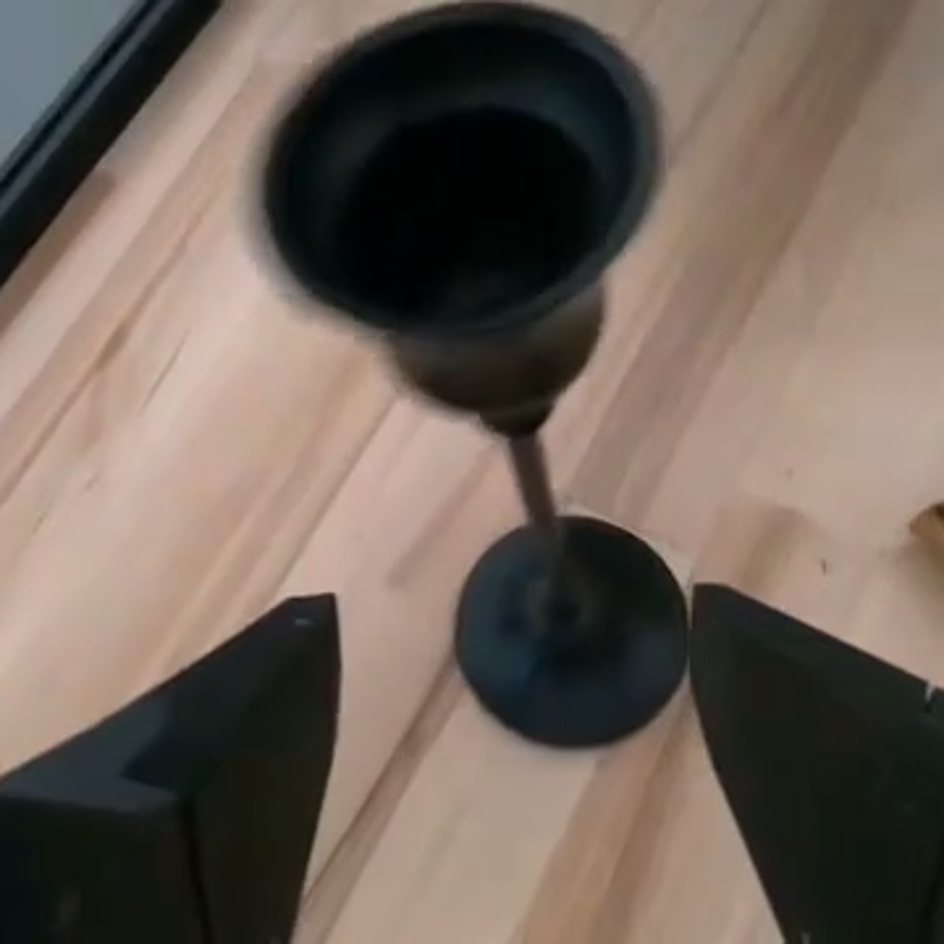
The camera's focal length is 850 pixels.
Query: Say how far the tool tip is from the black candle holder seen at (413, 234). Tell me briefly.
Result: 5.2 centimeters.
